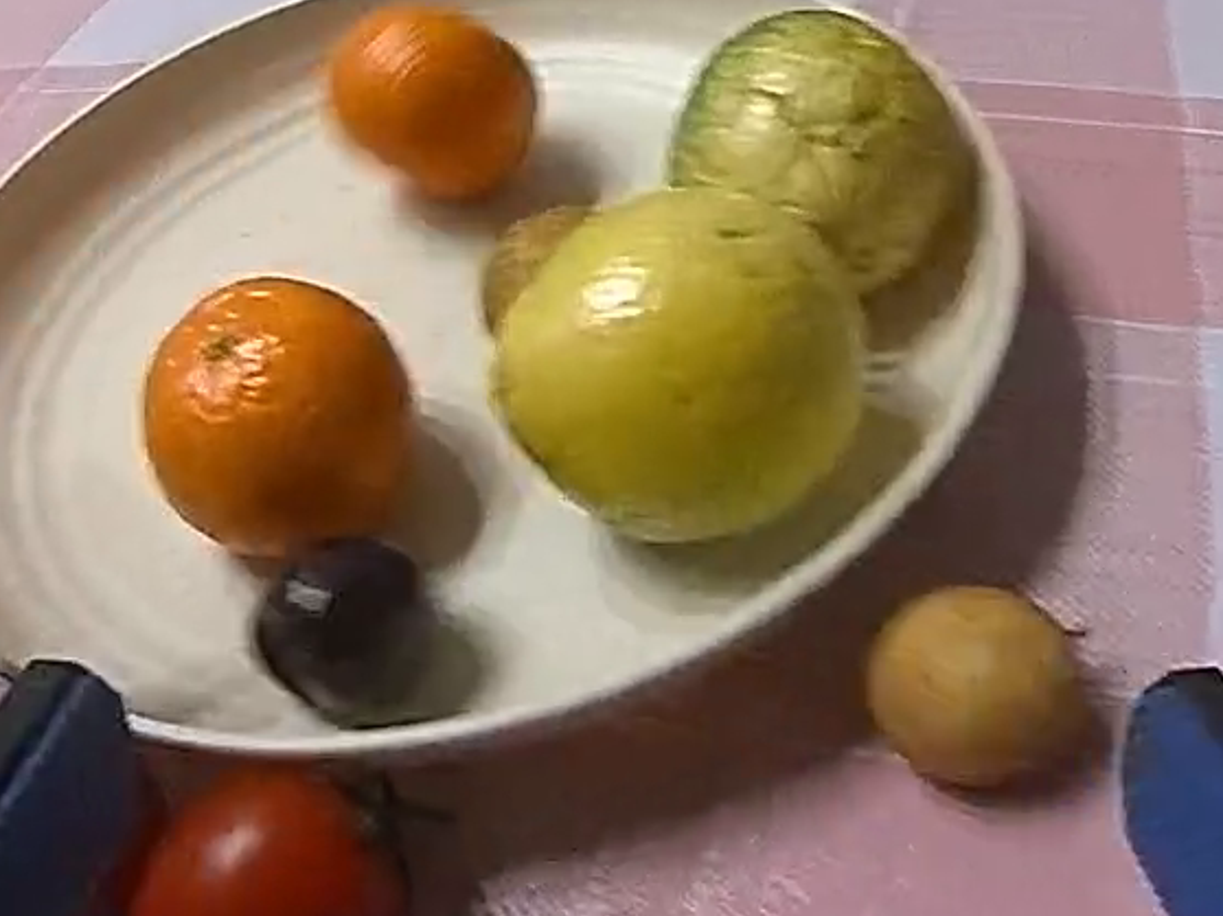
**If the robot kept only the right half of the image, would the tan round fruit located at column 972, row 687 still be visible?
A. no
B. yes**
B

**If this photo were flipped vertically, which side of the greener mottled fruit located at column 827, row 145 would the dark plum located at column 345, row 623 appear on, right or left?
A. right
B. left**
B

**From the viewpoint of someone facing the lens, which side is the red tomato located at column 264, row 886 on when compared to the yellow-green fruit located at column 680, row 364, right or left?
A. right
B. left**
A

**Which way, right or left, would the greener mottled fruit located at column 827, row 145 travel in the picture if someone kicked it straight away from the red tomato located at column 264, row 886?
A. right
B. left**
A

